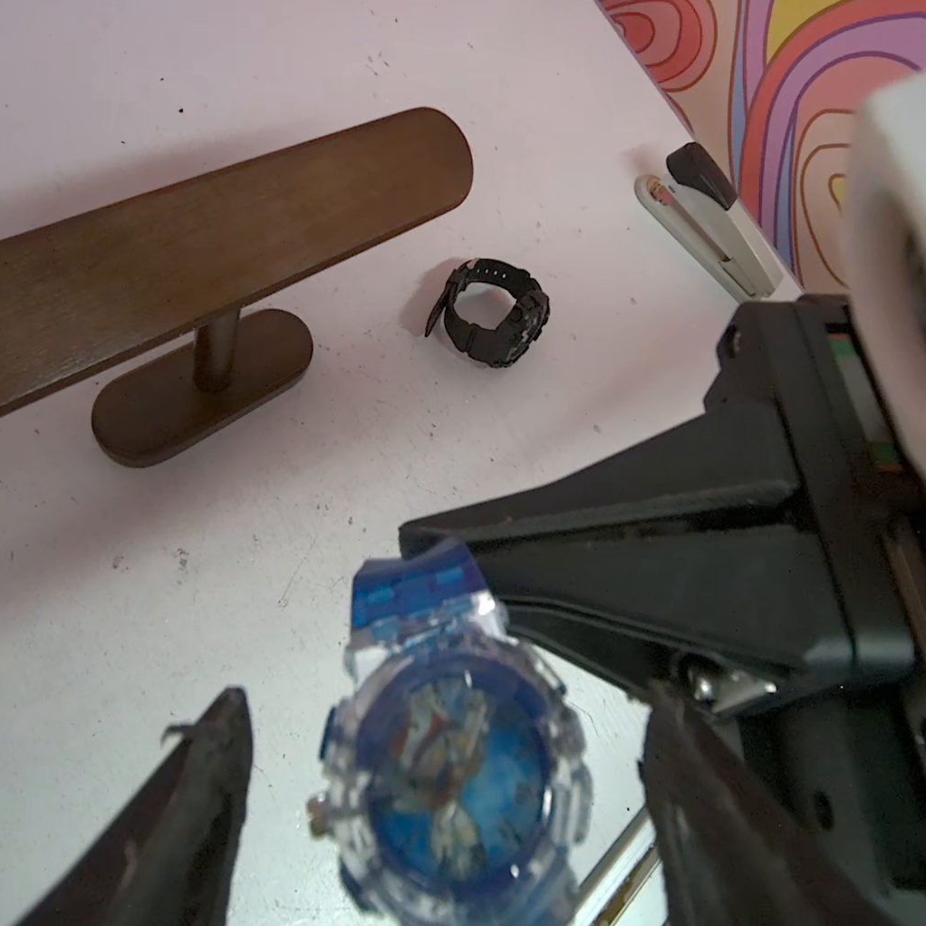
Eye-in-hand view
> Is the dark brown T-shaped stand located at (134,275) further left than the gripper is? Write 1 for yes and 0 for no.
1
> Distance from the end of the fingers to the translucent blue watch located at (449,769), please. Use centimetres.
roughly 0.6 centimeters
> how far do I still have to push forward to be even with the dark brown T-shaped stand located at (134,275)
Use centimetres.
Still 13.5 centimeters.
